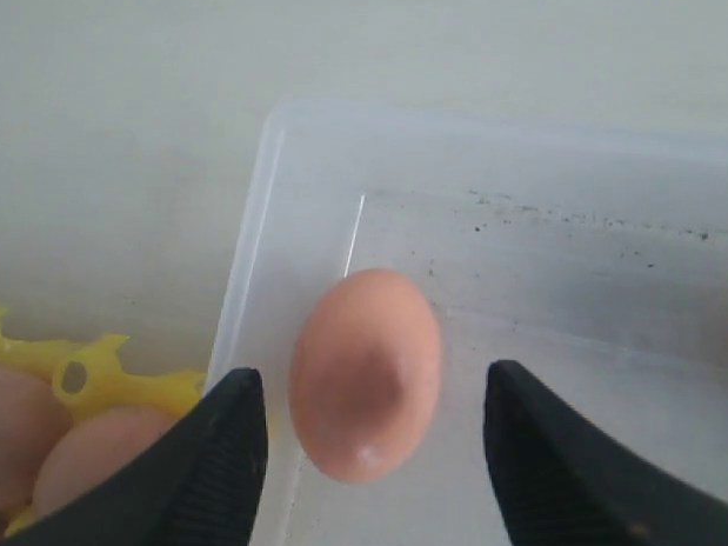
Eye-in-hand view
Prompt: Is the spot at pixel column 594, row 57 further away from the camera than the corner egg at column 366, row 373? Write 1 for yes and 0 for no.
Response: 1

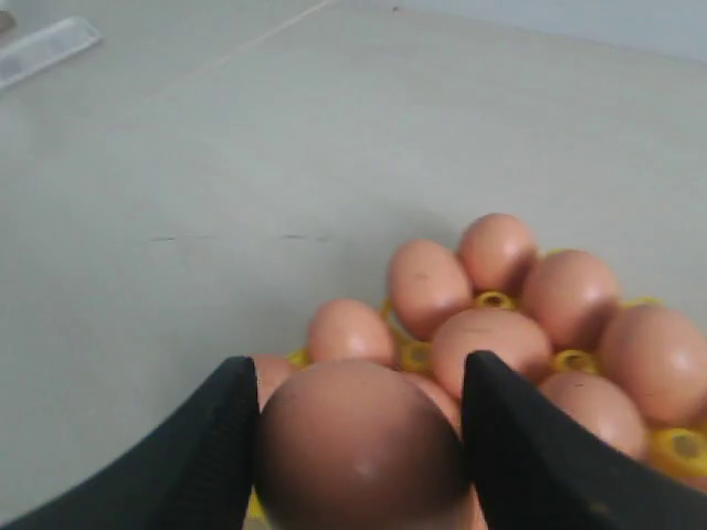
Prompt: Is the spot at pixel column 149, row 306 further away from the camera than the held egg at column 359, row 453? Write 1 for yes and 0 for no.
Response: 1

